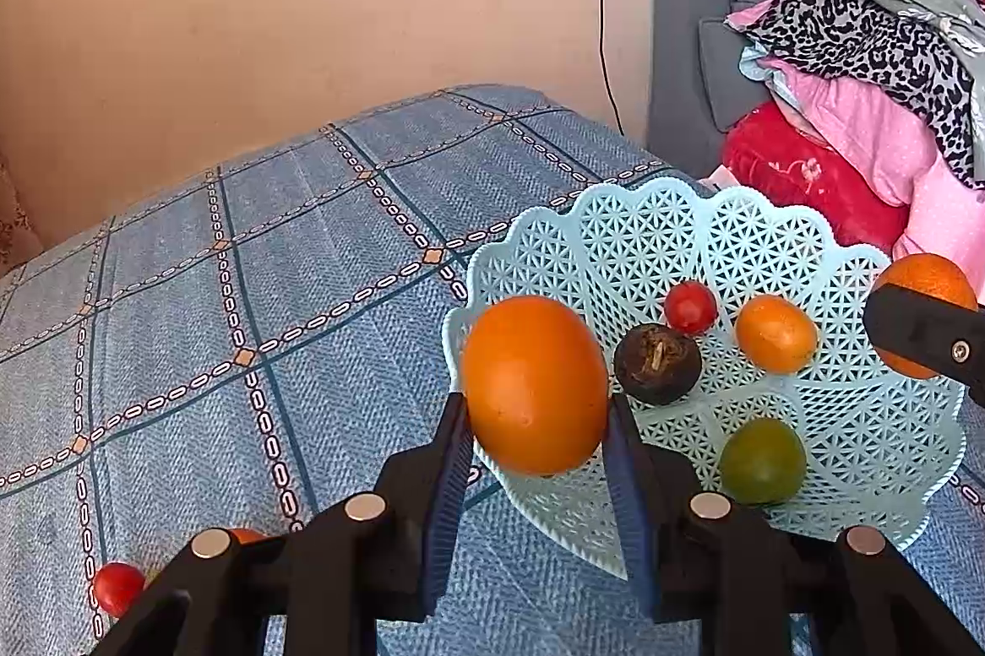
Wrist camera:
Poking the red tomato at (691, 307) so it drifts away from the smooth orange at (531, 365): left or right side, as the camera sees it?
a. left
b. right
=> a. left
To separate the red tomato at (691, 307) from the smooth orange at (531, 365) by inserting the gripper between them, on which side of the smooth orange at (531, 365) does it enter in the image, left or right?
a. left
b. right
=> b. right
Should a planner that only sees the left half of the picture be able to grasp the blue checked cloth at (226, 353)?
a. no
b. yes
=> b. yes
